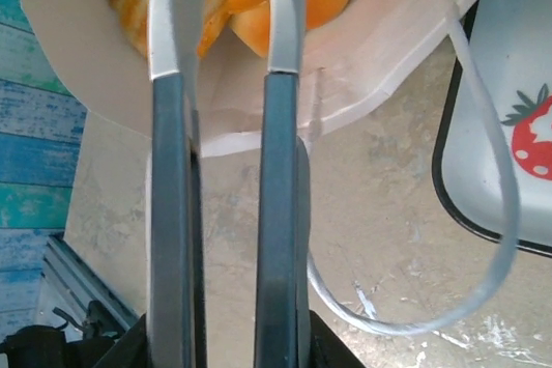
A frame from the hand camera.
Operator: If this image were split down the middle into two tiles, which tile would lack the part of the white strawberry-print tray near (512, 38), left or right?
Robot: left
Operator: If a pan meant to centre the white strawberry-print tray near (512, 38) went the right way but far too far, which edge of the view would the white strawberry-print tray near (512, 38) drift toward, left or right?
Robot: left
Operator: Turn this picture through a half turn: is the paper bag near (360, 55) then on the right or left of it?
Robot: left
